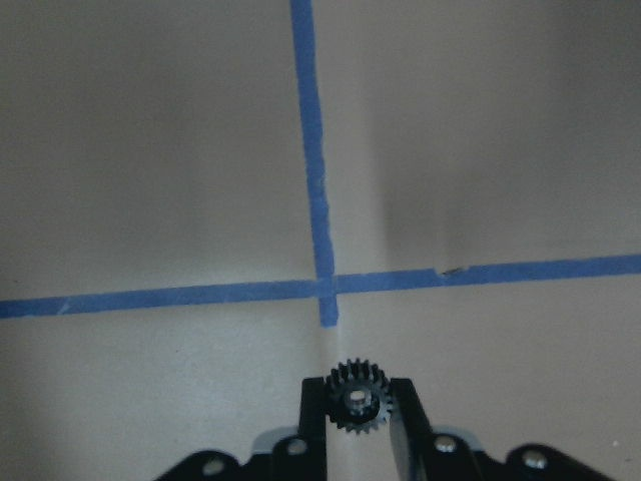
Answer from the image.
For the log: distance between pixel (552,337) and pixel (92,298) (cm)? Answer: 23.8 cm.
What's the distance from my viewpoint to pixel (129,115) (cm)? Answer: 22.1 cm.
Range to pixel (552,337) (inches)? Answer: 9.3 in.
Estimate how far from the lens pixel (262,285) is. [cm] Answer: 23.7 cm.
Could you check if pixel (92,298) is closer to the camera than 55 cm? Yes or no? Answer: Yes.
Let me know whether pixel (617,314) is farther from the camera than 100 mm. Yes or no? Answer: Yes.
